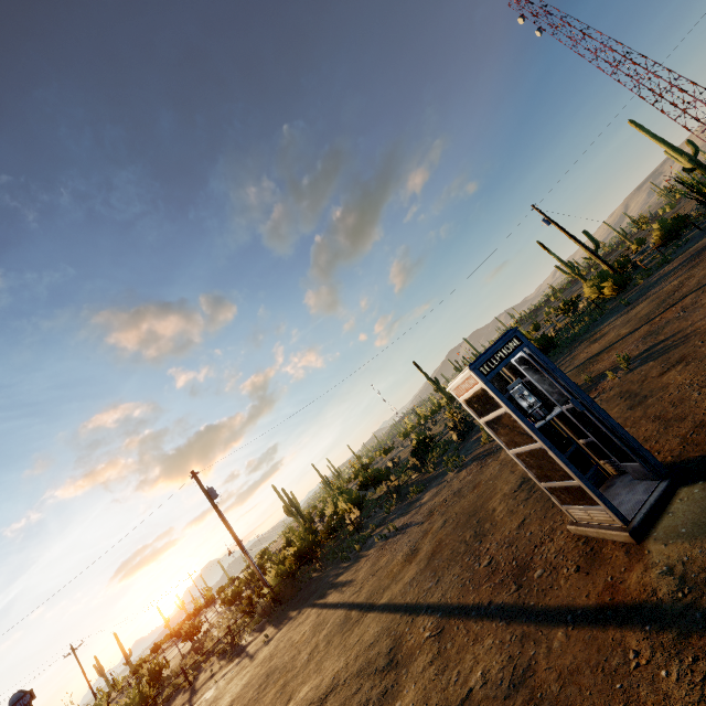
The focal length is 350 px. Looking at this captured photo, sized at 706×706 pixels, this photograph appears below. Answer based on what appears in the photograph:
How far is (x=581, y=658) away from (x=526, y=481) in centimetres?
503

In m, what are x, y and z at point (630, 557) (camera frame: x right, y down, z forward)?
(3.09, 2.28, 3.93)

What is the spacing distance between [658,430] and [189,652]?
118 feet

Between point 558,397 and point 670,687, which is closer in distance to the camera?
point 670,687

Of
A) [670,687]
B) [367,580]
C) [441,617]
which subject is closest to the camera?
[670,687]

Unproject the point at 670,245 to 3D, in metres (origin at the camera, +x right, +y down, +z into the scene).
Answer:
(22.78, -7.73, 25.36)

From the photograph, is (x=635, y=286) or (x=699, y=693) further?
(x=635, y=286)

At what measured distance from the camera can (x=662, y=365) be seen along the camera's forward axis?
789 cm

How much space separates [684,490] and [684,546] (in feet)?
2.95

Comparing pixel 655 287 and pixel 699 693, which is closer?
pixel 699 693

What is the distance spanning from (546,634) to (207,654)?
23996 mm

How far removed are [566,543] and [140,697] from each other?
2272 centimetres

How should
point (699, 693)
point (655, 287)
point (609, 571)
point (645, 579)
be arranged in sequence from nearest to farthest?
point (699, 693)
point (645, 579)
point (609, 571)
point (655, 287)

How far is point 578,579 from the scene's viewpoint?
167 inches

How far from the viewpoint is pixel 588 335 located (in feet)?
60.9

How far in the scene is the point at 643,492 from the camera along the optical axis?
4406mm

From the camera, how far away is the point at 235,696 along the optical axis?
10031 mm

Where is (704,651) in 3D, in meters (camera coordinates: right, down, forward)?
(2.65, 2.25, 2.66)

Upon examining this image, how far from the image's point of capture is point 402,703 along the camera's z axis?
4.72 meters

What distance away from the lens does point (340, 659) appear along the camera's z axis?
7.19 m

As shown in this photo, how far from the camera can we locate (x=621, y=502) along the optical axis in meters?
4.57

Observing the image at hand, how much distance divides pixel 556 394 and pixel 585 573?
2.19m

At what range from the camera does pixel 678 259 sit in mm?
18172
